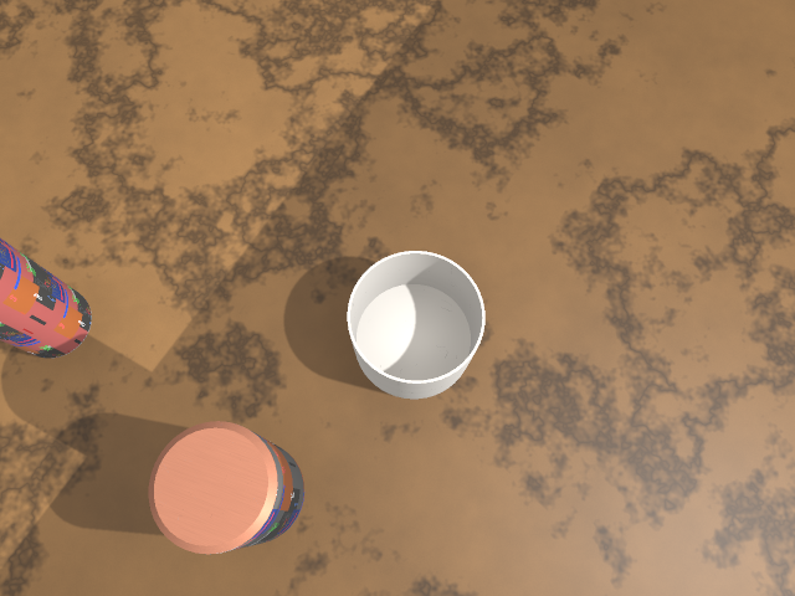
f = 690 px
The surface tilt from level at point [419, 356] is 0°.
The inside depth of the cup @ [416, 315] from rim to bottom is 6 centimetres.
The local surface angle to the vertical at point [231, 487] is 90°.
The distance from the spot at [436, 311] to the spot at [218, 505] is 22 centimetres.
